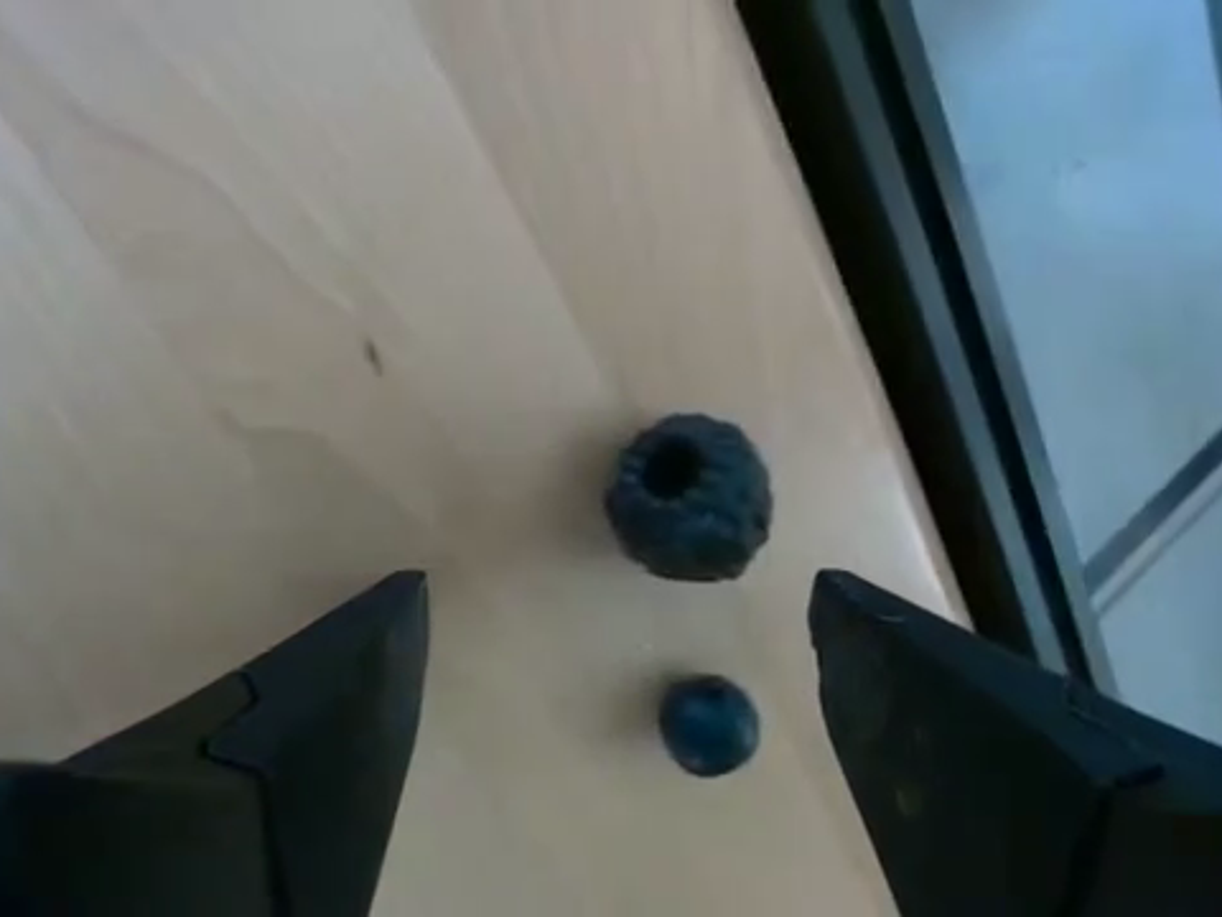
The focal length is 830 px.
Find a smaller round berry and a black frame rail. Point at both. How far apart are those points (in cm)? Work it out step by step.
Smaller round berry: pixel (709, 727), depth ≈ 12.6 cm
Black frame rail: pixel (899, 332), depth ≈ 14.1 cm
Gap in the image plane ≈ 7.3 cm
Depth gap = 14.1 − 12.6 = 1.5 cm
Distance = √(gap in the image plane² + depth gap²) = √(7.3² + 1.5²) = 7.5 cm
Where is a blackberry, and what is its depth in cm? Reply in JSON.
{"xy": [688, 497], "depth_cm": 11.1}
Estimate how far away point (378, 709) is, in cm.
9.5
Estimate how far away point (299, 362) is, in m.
0.099
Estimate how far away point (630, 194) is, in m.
0.115
